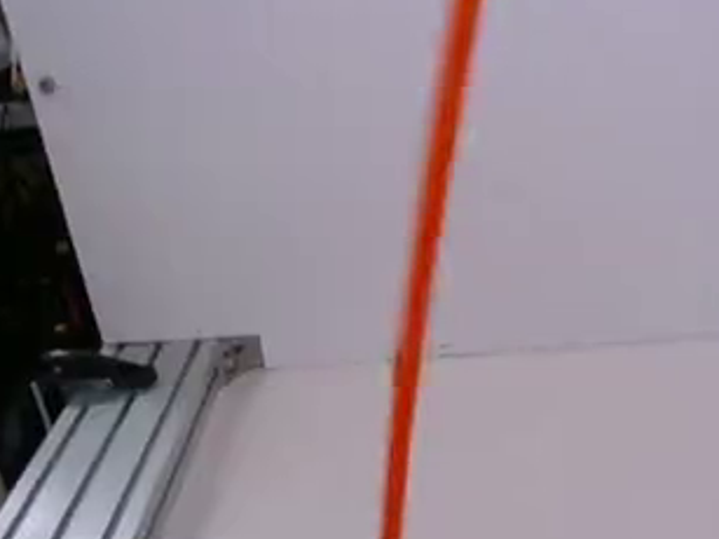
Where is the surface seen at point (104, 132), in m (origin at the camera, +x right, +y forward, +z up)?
(-0.222, 0.812, 0.119)

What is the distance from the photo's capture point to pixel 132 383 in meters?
0.832

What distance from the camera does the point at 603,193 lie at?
795 millimetres

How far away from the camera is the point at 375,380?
85.6 centimetres

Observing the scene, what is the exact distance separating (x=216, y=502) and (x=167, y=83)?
1.150 feet

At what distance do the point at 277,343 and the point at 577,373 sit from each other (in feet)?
0.934

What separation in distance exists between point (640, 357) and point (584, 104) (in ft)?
0.785

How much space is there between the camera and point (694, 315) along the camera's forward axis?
836 mm

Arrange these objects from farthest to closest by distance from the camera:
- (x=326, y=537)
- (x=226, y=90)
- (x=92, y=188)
(x=92, y=188) > (x=226, y=90) > (x=326, y=537)

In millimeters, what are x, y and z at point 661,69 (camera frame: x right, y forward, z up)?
(244, 745, 161)

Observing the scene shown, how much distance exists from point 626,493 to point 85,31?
0.569m

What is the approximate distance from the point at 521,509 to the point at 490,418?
0.382 ft

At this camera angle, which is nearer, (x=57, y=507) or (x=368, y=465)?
(x=57, y=507)

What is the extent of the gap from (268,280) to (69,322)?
1.293 metres

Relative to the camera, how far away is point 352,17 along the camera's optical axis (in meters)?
0.747

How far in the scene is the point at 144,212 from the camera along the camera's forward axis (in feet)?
2.770

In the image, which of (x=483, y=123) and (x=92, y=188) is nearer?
(x=483, y=123)

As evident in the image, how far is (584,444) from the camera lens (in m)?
0.734

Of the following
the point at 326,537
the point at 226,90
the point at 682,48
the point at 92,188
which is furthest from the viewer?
the point at 92,188

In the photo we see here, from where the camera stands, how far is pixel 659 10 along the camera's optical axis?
0.725 m

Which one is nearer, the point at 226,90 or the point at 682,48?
the point at 682,48

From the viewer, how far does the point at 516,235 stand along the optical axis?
32.25 inches

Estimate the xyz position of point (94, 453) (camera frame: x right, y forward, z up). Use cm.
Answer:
(-21.8, 75.2, -15.2)
